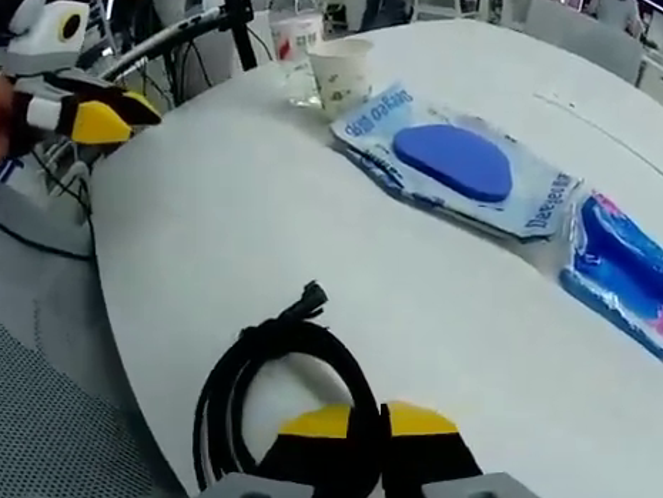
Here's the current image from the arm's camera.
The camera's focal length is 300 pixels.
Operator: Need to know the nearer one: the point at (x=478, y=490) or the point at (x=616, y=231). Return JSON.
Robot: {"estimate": "point at (x=478, y=490)"}
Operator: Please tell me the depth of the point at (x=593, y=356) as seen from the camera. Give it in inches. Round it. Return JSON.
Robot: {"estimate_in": 5}
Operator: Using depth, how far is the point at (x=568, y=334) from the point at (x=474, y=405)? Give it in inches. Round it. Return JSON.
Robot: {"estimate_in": 3}
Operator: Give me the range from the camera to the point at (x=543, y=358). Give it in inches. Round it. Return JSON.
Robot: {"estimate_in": 5}
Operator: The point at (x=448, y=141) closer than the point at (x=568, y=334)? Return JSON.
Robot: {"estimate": false}
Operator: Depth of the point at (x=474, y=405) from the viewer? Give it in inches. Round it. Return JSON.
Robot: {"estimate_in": 5}
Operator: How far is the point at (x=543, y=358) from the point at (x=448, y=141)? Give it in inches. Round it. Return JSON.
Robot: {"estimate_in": 8}
